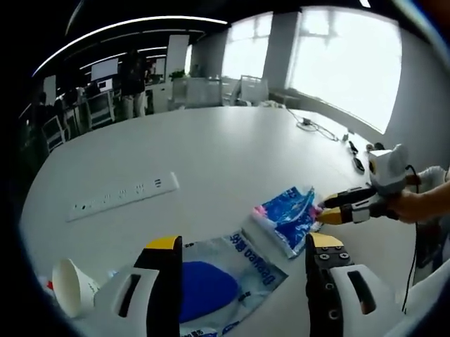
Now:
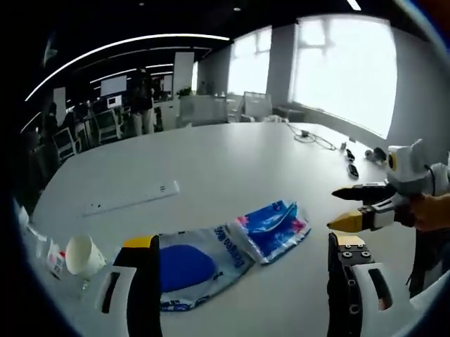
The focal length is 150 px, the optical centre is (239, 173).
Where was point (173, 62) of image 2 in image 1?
[166, 45]
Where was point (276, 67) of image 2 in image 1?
[275, 52]
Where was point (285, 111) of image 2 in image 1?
[282, 97]
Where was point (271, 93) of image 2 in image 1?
[268, 78]
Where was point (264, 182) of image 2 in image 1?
[277, 175]
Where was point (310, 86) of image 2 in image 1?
[309, 74]
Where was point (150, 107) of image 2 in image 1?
[143, 90]
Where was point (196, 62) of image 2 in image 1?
[190, 45]
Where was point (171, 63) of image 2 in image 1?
[165, 46]
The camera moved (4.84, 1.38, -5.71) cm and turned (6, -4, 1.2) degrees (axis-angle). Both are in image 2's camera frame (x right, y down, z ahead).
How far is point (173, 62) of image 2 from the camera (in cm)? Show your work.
Same point in image 1: (166, 45)
Lens distortion: too large to triangulate
Depth by eye ~ 393.3 cm
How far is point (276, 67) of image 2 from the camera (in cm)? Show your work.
Same point in image 1: (275, 52)
Lens distortion: too large to triangulate
Depth by eye ~ 220.0 cm
